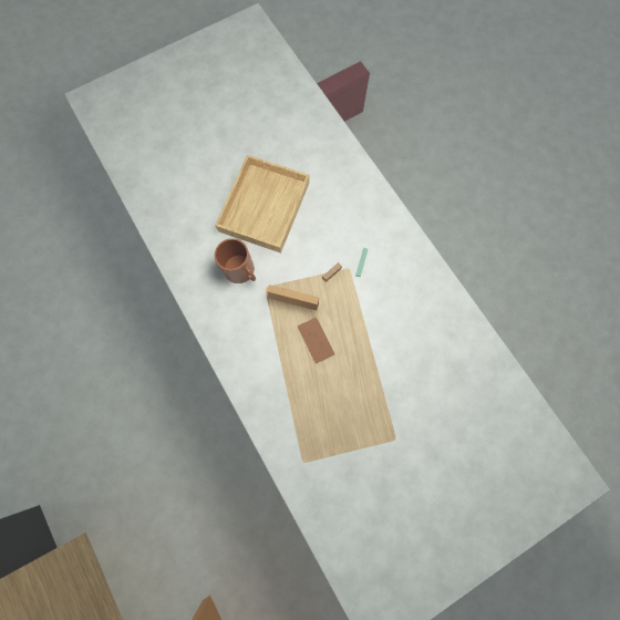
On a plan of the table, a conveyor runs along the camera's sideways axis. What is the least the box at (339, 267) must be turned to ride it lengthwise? 42 degrees
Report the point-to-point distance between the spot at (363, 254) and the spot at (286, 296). 28.0 centimetres
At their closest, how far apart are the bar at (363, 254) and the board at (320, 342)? 17.4 centimetres
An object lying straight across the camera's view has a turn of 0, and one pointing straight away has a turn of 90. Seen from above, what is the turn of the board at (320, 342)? 64 degrees
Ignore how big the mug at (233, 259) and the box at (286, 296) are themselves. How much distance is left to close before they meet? 4.4 centimetres
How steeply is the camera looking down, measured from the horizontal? 76 degrees
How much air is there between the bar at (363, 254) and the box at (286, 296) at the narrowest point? 14.0 centimetres
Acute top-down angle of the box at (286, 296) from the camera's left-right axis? 15 degrees
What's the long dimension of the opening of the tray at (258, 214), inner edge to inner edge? 24.0 centimetres
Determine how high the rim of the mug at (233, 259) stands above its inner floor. 11.5 centimetres
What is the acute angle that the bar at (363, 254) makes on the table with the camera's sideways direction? 74 degrees
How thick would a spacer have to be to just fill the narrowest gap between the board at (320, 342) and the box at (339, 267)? 11.1 centimetres
